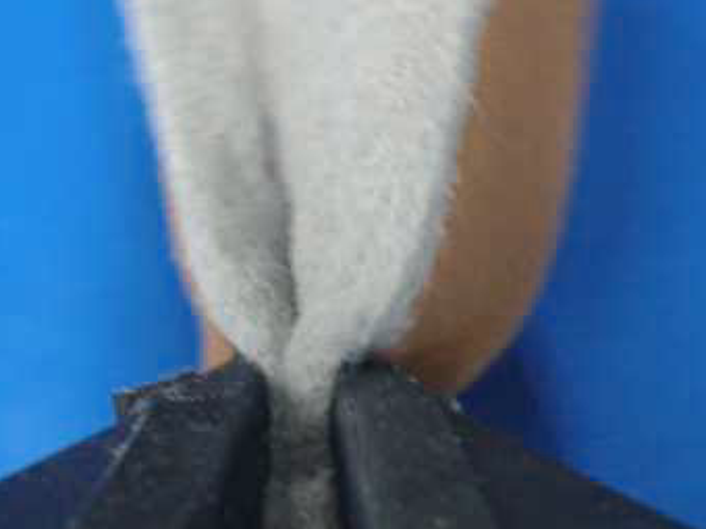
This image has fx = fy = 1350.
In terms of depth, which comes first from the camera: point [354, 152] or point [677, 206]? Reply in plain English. The closer one is point [354, 152].
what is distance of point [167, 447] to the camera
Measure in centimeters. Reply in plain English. The camera is 10.9 cm from point [167, 447].
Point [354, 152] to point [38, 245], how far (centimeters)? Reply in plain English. Looks like 5.0 cm.
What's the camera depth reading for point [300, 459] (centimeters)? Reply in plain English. Somewhere near 15.0 cm.
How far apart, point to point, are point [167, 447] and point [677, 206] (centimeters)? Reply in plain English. Just about 9.9 cm.
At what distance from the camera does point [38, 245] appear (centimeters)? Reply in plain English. The depth is 18.1 cm.
